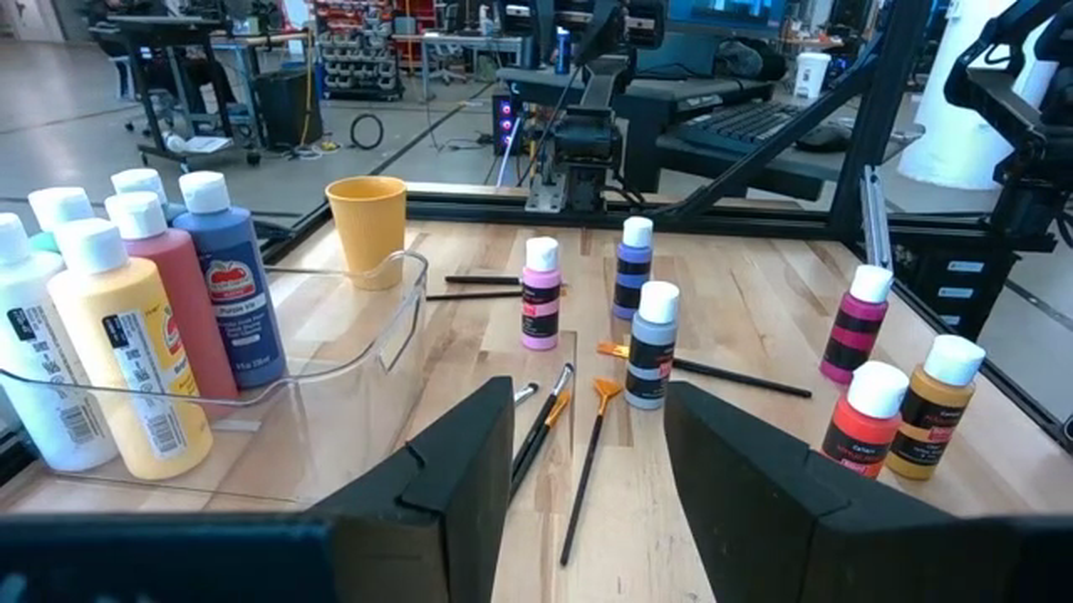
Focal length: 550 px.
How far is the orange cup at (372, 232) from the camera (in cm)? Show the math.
Physical span ≈ 6.6 cm
Edges: (337, 232), (403, 232)
Span in pixels = 403 − 337 = 66 px
Depth = focal length × physical span ÷ span in pixels = 550 × 6.6 ÷ 66 = 55.0 cm
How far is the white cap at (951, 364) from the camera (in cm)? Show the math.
Physical span ≈ 2.9 cm
Edges: (942, 382), (964, 339)
Span in pixels = √((964 − 942)² + (382 − 339)²) = 48 px
Depth = focal length × physical span ÷ span in pixels = 550 × 2.9 ÷ 48 = 33.2 cm
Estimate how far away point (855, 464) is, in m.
0.325
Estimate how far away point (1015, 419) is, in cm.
41.0
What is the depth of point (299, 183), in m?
2.935
